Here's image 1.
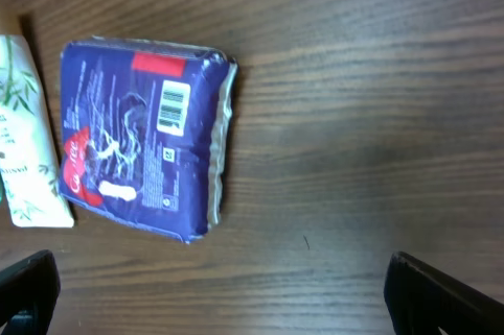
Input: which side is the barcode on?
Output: left
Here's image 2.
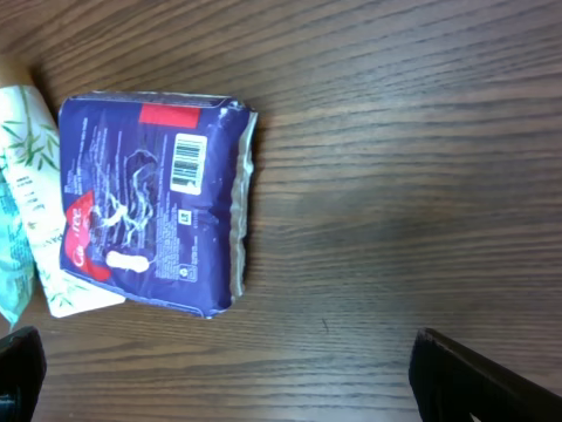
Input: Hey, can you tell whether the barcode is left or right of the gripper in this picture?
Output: left
